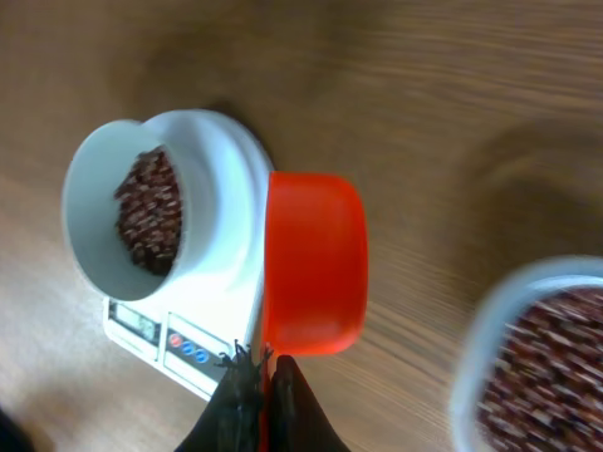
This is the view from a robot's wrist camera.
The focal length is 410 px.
the point at (97, 232) camera distance: 30 cm
the point at (59, 350) camera distance: 43 cm
the point at (344, 63) camera distance: 28 cm
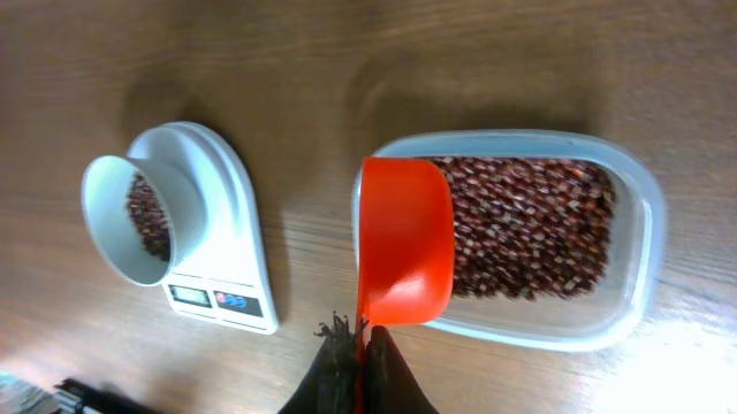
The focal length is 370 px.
the point at (658, 290) camera distance: 24 cm
the point at (723, 177) camera distance: 21 cm
the point at (524, 168) camera distance: 22 cm
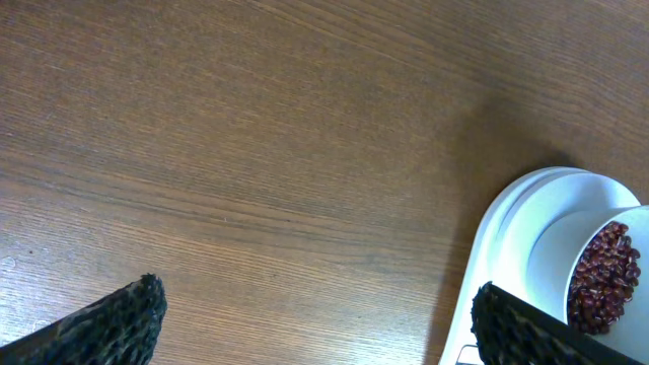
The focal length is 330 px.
the point at (477, 223) camera distance: 29 cm
the point at (338, 337) camera distance: 27 cm
the point at (340, 337) camera distance: 27 cm
